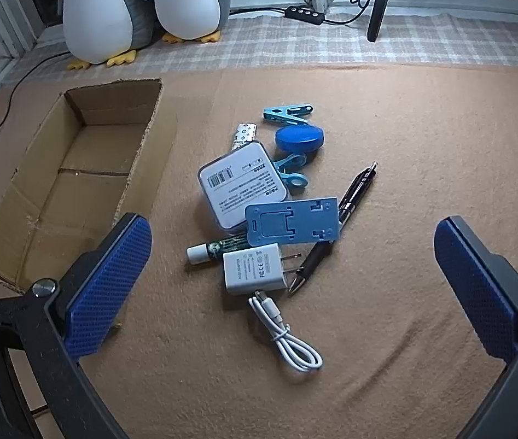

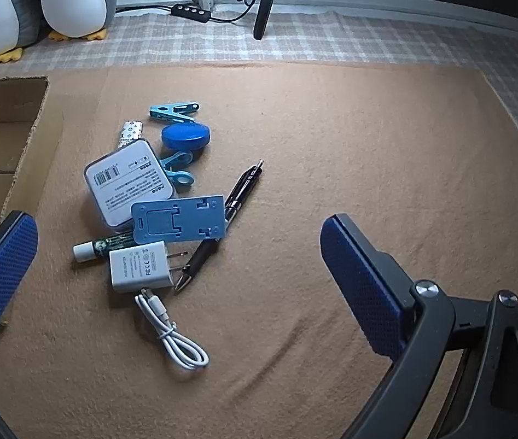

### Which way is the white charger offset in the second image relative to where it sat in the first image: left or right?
Left.

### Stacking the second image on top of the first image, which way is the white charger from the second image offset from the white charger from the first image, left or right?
Left.

